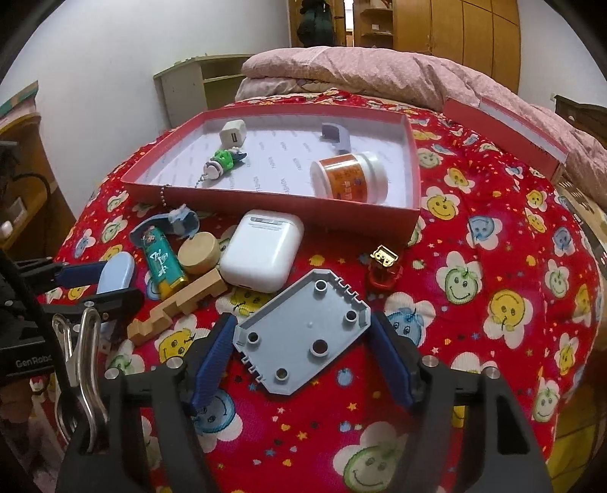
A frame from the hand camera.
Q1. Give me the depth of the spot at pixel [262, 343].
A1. 11.3cm

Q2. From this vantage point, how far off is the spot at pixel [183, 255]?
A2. 14.5cm

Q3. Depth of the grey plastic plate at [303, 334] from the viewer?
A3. 11.4cm

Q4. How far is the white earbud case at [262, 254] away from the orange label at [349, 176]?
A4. 7.0cm

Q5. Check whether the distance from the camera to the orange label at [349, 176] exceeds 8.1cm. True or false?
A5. True

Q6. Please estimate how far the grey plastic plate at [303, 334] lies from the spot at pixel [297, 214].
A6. 7.5cm

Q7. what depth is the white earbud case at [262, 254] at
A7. 13.0cm

